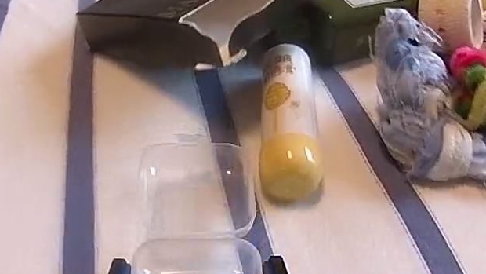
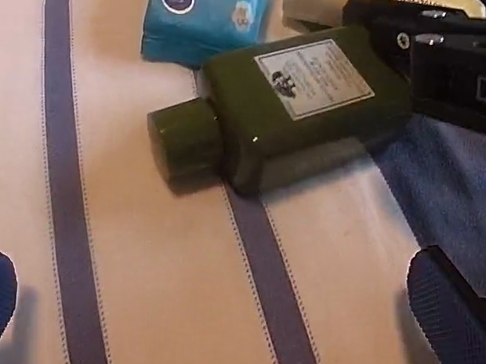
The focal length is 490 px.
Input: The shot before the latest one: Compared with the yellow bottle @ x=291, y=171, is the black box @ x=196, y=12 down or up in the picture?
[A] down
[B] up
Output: [B]
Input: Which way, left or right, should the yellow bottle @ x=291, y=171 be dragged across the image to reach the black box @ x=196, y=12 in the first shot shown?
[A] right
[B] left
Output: [B]
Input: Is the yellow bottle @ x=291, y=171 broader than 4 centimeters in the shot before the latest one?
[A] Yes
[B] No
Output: [B]
